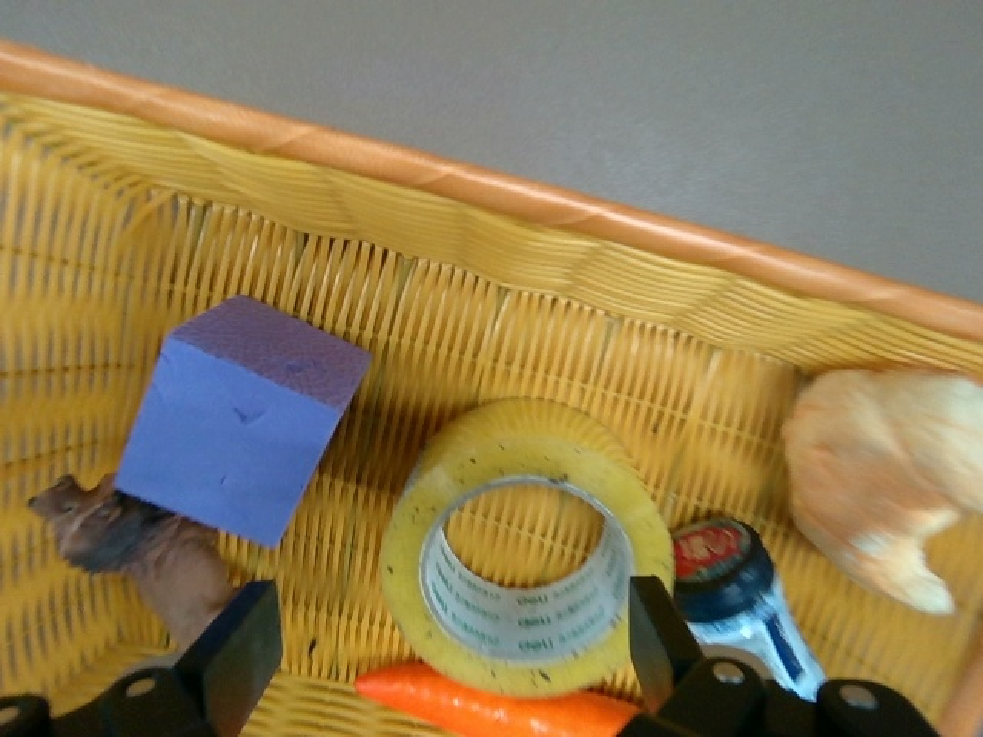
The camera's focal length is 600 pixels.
With the gripper as reference, the tape near 529,545 sits to the right.
Along where the gripper points, the separation between its tips and the tape near 529,545 is 0.107 m.
